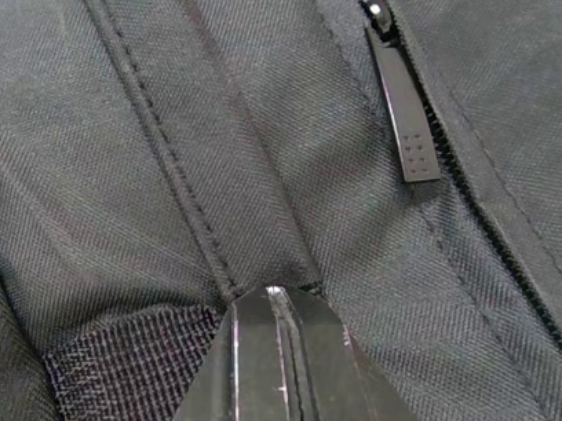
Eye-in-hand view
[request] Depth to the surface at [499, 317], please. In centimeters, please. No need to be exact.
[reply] About 10 cm.
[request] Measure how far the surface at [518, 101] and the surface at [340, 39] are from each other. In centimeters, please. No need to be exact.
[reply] About 4 cm.
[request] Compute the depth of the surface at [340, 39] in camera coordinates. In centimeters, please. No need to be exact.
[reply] About 13 cm.
